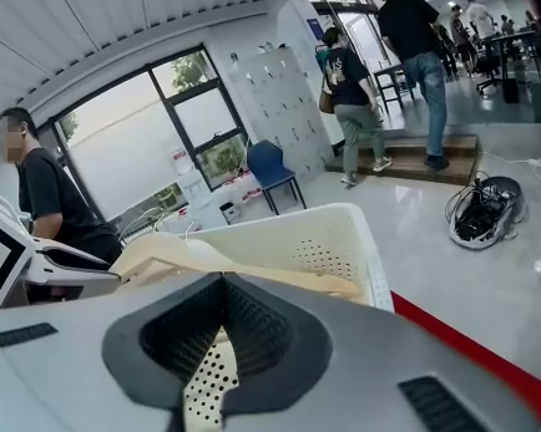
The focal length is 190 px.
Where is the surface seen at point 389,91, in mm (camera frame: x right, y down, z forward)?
(2769, -2534, 3413)

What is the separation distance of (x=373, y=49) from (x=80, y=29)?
6.448 metres

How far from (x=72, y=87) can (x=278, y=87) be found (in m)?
2.847

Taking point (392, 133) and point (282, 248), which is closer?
point (282, 248)

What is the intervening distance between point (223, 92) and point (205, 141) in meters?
0.837

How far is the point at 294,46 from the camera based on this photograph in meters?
2.477

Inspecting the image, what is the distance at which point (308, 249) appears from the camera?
0.266 meters

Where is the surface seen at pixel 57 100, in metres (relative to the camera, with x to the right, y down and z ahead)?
(-2.744, -1.439, 1.163)

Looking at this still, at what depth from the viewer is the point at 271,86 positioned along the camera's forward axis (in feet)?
6.777

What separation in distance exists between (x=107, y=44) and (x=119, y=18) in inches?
18.57

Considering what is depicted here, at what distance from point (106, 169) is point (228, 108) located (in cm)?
210.1

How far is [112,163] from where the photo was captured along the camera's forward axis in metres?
2.003

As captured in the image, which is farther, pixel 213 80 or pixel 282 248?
pixel 213 80

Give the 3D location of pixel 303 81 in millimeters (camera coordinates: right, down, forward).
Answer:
(549, -1832, 2260)

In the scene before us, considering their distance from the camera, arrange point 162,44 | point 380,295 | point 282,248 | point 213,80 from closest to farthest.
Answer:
point 380,295 < point 282,248 < point 162,44 < point 213,80

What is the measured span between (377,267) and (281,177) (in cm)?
187.0

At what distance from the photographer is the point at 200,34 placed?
1810 mm

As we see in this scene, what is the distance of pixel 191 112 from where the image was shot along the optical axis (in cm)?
232.3

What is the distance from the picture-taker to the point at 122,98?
180.1cm

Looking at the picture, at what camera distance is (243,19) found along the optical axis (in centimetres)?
199.4

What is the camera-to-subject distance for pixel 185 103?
2.242 m

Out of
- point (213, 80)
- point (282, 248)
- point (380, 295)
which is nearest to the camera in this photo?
point (380, 295)

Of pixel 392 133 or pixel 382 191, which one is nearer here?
pixel 382 191
